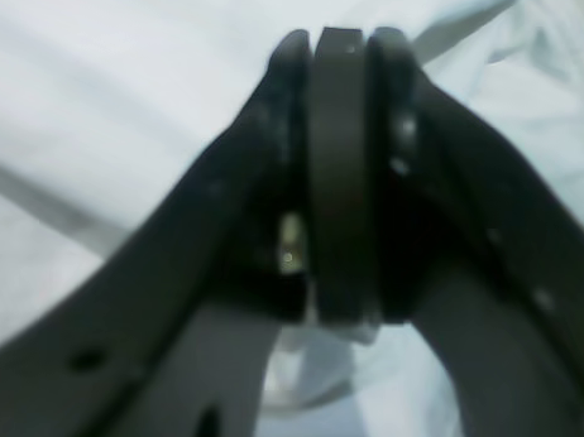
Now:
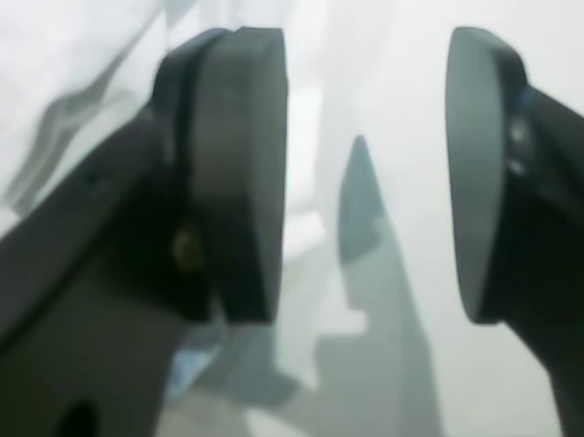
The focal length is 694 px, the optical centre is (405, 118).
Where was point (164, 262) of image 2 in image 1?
on the gripper
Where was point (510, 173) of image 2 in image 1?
on the gripper
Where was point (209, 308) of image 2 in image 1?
on the gripper
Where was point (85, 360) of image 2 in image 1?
on the gripper
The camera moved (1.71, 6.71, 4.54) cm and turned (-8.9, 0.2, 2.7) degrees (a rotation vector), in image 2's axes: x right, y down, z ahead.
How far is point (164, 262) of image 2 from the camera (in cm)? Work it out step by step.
Same point in image 1: it moves with the camera, so can't triangulate
Estimated depth ≈ 8.6 cm
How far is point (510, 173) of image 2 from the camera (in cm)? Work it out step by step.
Same point in image 1: it moves with the camera, so can't triangulate
Estimated depth ≈ 8.3 cm
